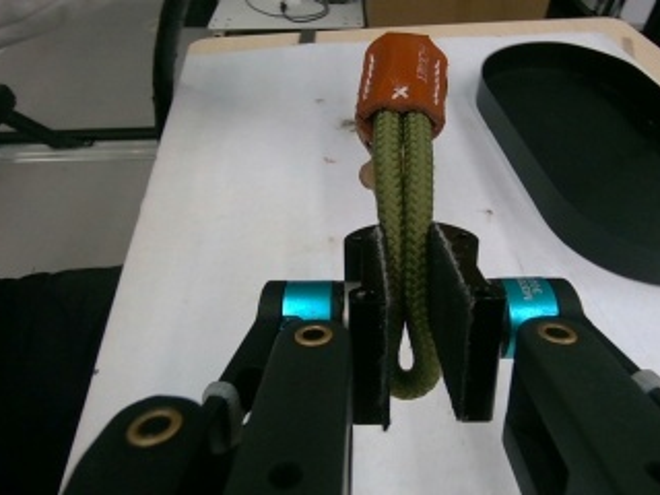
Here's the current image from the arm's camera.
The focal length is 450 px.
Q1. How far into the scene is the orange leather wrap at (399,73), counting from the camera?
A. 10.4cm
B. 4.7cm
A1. A

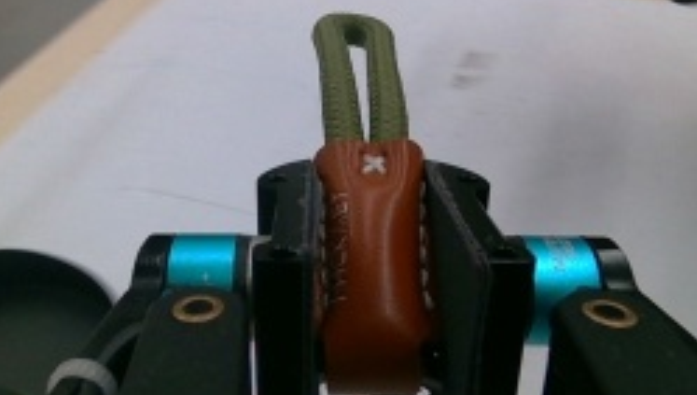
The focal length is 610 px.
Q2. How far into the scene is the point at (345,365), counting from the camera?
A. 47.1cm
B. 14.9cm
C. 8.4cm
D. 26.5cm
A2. C

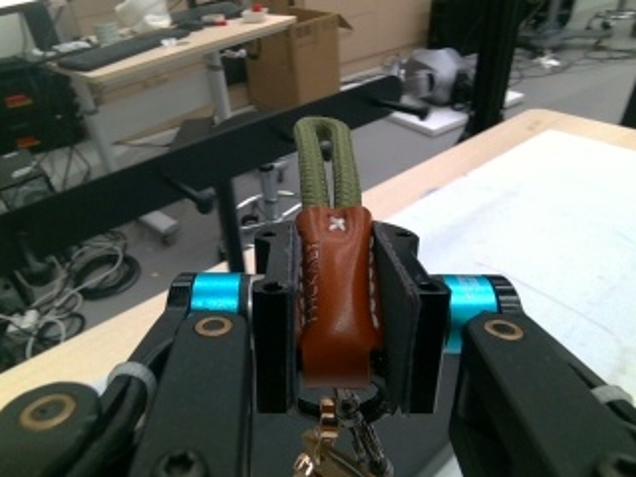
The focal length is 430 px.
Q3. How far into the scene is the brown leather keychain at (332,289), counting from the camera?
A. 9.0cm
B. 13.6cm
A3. A

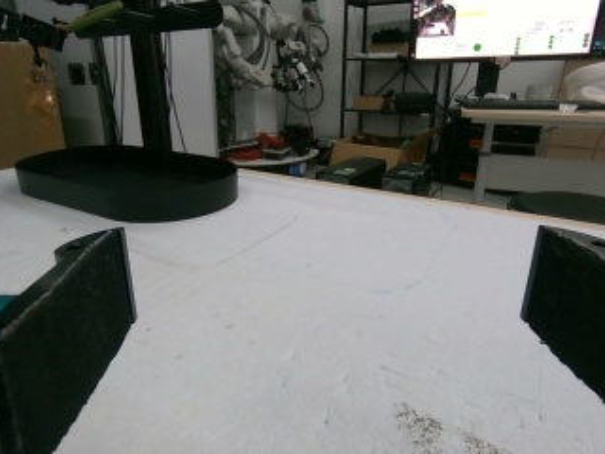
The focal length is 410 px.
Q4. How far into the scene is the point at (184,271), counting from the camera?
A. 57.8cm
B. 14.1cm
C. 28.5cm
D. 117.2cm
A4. C

